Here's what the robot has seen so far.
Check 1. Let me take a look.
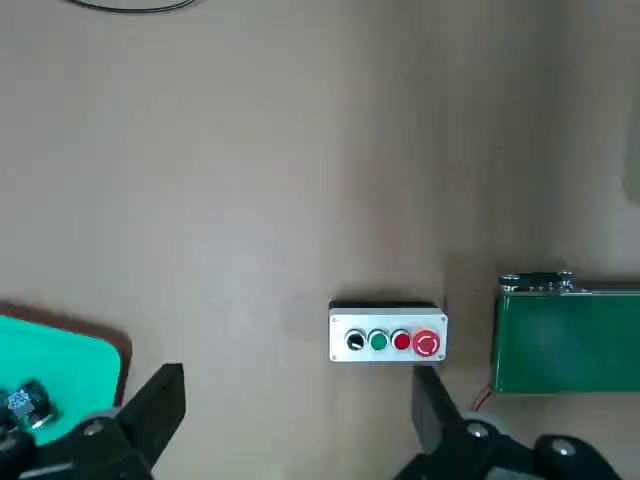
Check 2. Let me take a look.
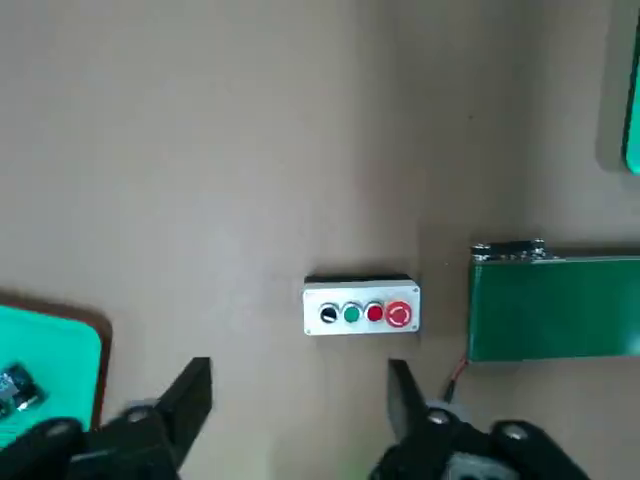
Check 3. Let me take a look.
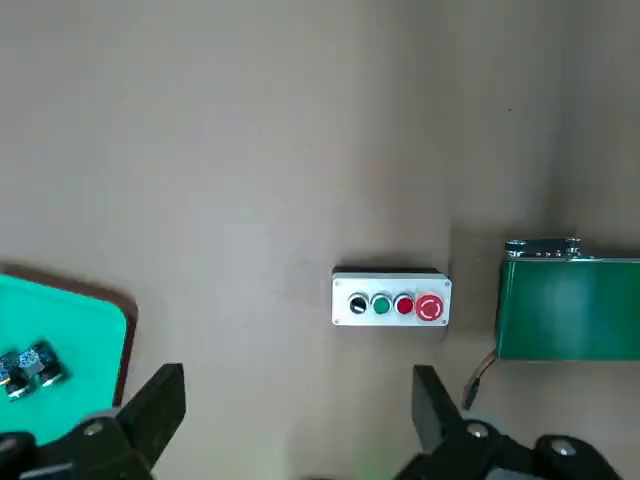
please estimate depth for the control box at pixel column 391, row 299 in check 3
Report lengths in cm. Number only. 55.6
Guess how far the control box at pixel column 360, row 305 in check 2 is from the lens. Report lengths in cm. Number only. 56.3
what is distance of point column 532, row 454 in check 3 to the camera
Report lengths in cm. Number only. 9.5
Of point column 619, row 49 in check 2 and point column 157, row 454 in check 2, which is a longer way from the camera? point column 619, row 49 in check 2
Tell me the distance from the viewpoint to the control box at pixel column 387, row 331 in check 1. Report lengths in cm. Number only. 55.8
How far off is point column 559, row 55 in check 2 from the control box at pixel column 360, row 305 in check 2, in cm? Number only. 47.1
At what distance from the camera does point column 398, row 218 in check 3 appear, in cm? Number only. 60.3
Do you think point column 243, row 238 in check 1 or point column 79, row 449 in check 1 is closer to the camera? point column 79, row 449 in check 1
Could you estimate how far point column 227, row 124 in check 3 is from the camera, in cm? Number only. 57.9
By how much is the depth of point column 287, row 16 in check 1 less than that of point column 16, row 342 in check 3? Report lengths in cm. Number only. 8.4
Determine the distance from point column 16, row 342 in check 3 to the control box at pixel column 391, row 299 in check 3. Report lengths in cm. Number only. 62.0
